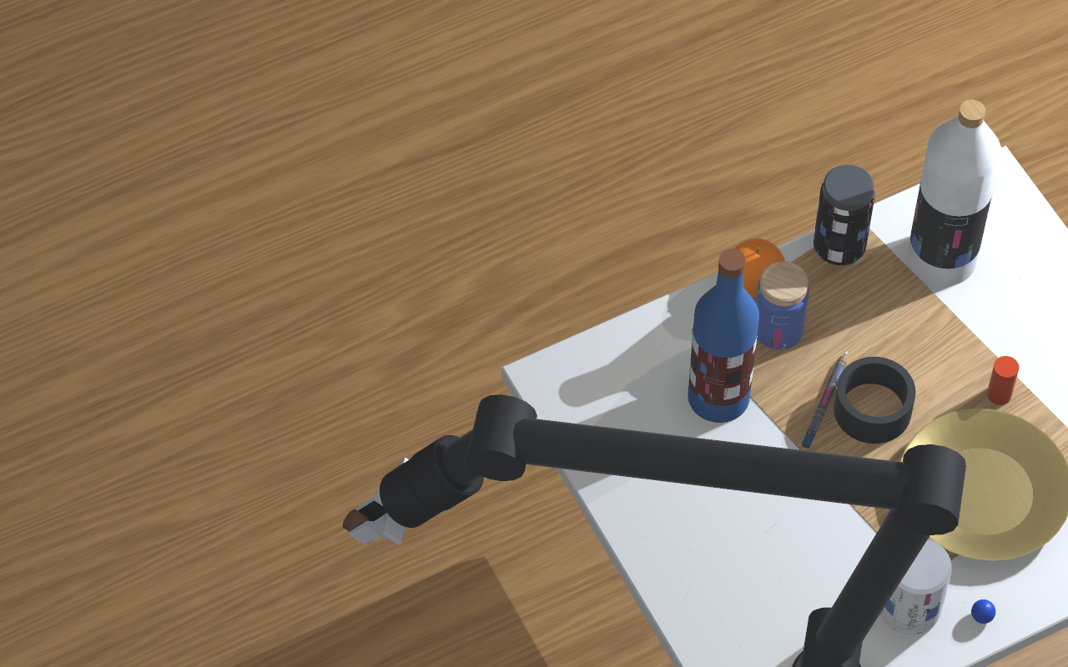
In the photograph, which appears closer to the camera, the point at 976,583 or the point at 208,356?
the point at 976,583

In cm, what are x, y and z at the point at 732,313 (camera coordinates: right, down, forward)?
(22.9, -2.4, 336.7)

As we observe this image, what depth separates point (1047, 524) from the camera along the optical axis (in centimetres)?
345.2

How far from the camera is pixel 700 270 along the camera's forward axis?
4.557 m

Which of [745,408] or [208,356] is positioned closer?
[745,408]

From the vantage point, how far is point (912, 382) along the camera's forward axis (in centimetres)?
352.0

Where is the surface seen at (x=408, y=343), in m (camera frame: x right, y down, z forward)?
(-0.194, 0.016, 4.486)

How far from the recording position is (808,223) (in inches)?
181.27

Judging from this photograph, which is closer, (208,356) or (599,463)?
(599,463)

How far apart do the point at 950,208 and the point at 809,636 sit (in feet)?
1.921

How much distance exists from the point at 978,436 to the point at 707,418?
32.9cm

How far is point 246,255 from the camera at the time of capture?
4575mm

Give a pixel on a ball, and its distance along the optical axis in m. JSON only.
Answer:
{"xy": [983, 611], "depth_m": 3.380}

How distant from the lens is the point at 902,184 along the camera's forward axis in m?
4.644

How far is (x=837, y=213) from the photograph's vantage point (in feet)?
11.716

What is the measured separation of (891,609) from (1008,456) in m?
0.280

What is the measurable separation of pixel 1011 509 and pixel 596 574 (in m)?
0.939

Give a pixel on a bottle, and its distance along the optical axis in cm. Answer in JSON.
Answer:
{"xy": [723, 344], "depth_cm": 339.6}

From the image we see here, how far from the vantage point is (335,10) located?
4.837 metres
